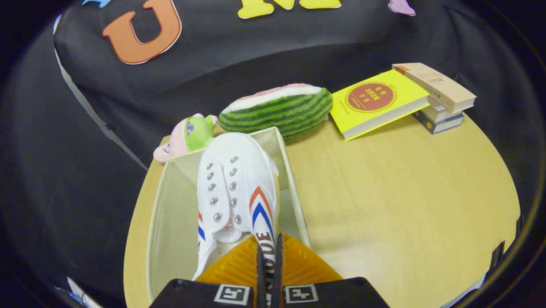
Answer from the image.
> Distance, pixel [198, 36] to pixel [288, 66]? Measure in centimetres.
33.5 centimetres
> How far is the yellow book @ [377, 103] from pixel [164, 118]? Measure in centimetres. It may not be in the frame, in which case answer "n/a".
74.5 centimetres
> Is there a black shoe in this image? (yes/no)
no
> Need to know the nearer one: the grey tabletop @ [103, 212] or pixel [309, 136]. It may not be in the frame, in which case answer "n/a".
n/a
